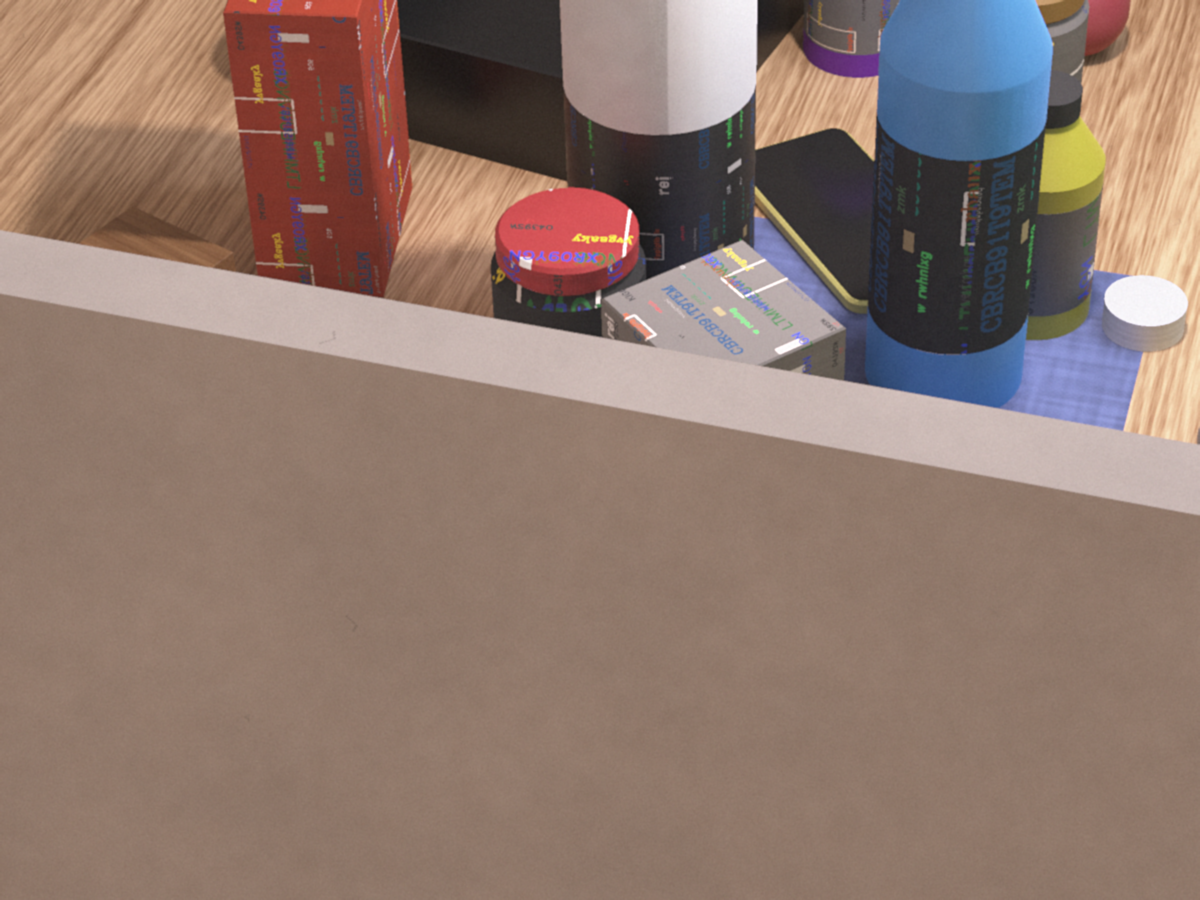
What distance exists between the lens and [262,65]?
1338 millimetres

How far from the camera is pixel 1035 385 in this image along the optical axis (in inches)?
53.46

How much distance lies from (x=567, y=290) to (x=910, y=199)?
6.56 inches

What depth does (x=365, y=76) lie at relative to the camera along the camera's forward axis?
52.90 inches

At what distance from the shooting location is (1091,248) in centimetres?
136.3

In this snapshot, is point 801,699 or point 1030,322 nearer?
point 801,699

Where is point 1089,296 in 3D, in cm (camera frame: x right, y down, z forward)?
(24.1, -7.6, 138.9)

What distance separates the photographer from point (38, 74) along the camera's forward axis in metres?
1.587

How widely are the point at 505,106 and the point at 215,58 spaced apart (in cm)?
20.6

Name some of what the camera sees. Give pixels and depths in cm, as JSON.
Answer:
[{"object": "cap", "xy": [1144, 313], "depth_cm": 137.2}]

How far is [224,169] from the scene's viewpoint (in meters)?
1.512

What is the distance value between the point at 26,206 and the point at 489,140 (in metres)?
0.247

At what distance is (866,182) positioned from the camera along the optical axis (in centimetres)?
147.3

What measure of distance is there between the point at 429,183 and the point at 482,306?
0.111 m

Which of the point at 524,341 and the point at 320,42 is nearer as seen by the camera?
the point at 524,341

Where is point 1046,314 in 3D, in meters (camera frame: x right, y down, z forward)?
(0.217, -0.066, 1.373)

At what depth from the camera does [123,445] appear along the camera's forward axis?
0.603m

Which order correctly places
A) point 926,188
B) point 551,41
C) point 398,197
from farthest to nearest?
point 551,41 → point 398,197 → point 926,188
